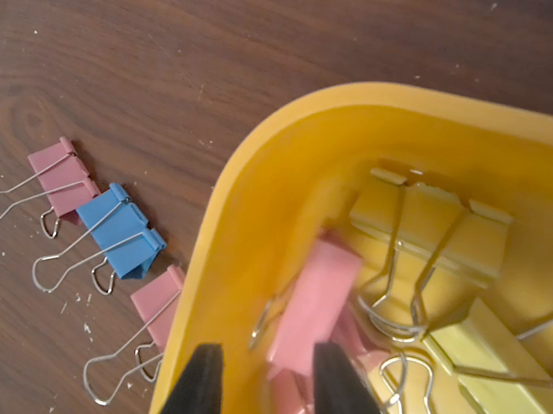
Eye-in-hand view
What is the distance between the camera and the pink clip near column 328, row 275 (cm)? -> 14.5cm
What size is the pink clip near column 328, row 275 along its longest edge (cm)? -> 5.2cm
